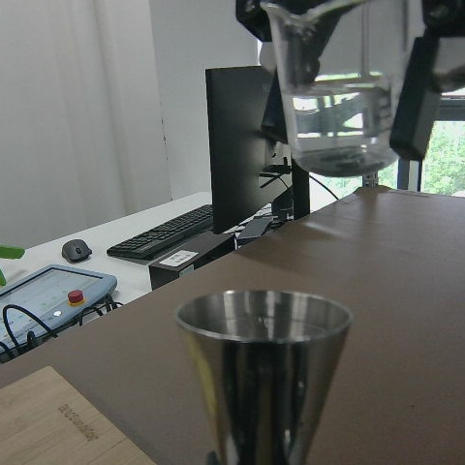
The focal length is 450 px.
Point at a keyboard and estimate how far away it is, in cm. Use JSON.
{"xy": [143, 246], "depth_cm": 117.5}
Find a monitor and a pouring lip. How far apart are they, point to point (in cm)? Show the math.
Monitor: pixel (243, 152), depth ≈ 94.8 cm
Pouring lip: pixel (342, 326), depth ≈ 13.4 cm
Gap across the image ≈ 20.1 cm
Depth gap = 94.8 − 13.4 = 81.4 cm
Straight-line distance = √(gap across the image² + depth gap²) = √(20.1² + 81.4²) = 83.8 cm
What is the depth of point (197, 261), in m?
0.976
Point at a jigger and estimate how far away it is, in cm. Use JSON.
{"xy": [264, 348], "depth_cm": 12.4}
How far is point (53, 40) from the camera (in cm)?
249.1
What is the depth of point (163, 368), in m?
0.557
